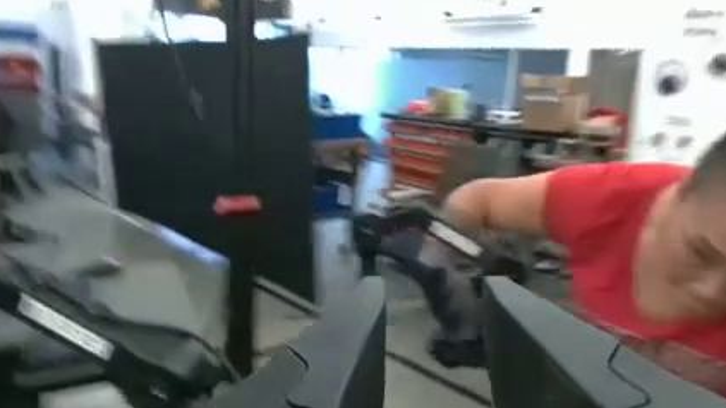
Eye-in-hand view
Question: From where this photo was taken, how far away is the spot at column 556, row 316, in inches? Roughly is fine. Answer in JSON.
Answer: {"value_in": 3}

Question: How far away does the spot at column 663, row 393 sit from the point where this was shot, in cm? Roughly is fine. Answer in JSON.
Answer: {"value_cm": 6}

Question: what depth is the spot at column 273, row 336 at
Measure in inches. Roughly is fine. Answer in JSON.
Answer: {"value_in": 126}

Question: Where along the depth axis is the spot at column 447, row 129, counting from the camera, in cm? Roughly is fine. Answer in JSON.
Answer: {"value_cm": 401}

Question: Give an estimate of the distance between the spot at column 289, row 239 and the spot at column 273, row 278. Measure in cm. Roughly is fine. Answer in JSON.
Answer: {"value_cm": 29}

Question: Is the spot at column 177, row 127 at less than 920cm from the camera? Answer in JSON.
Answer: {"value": true}

